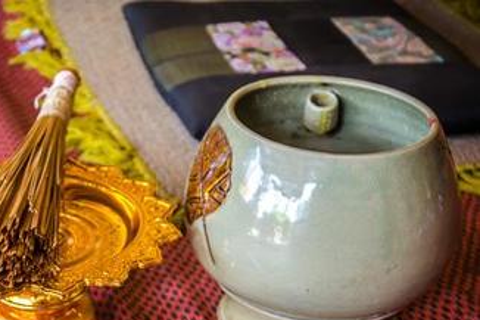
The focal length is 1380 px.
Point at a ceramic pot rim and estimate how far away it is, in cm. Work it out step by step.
Pixel: (340, 81)
Endpoints: (227, 101), (439, 124)
Size in pixels = sqrt((439 - 227)^2 + (124 - 101)^2) = 213 px
Real size ≈ 16.0 cm
Distance from the camera = focal length * real size / size in pixels = 1380 * 16.0 / 213 = 103.7 cm
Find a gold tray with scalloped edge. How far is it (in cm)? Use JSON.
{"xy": [86, 227], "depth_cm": 112.6}
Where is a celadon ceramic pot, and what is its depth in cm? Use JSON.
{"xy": [321, 216], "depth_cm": 98.9}
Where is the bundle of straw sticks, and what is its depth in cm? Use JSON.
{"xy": [25, 201], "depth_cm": 102.5}
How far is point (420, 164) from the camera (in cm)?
99.2
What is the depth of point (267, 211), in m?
1.005
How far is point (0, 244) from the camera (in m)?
0.989
